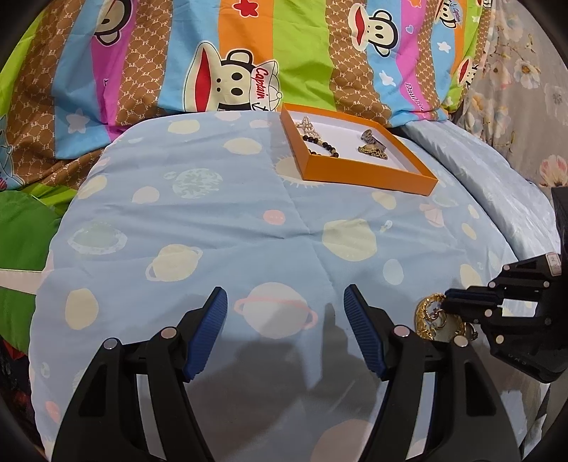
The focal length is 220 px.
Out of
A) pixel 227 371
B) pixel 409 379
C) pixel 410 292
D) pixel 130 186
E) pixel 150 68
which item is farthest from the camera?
pixel 150 68

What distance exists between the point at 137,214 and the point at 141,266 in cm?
5.8

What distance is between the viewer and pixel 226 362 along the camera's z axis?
10.8 centimetres

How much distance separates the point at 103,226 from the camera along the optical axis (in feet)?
0.487

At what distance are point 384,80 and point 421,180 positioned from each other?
1.471ft

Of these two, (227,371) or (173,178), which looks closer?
(227,371)

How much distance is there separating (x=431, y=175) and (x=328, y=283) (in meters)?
0.251

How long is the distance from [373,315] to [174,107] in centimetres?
46.5

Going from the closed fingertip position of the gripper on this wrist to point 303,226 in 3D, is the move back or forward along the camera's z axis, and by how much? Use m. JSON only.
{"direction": "forward", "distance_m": 0.058}

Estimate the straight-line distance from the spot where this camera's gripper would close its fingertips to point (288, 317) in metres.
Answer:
0.022

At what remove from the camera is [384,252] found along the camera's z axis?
185 millimetres

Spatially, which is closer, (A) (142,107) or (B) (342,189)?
(B) (342,189)

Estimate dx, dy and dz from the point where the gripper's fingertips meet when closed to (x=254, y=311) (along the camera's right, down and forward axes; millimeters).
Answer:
(-18, 17, 3)

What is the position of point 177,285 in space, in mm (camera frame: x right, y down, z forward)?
(-72, 38, 133)

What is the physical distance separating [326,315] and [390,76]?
697 mm

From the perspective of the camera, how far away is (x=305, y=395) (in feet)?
0.332

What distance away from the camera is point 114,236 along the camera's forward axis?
14.5cm

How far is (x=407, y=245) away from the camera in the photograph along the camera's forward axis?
0.195m

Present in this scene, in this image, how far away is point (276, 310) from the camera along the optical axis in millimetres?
136

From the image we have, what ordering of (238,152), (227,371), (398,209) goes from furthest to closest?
(238,152) → (398,209) → (227,371)

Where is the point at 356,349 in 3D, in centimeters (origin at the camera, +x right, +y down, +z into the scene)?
(4.9, 7.9, 12.4)

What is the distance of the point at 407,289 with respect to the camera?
0.529 ft

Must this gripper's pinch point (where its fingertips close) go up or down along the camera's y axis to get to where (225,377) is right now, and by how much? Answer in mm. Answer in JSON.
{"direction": "down", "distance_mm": 49}

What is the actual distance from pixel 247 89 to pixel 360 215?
362 mm

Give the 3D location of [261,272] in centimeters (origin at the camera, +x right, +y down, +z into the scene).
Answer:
(-1.6, 2.9, 15.4)

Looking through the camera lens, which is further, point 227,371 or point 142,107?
point 142,107

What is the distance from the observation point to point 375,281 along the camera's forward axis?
16.2 centimetres
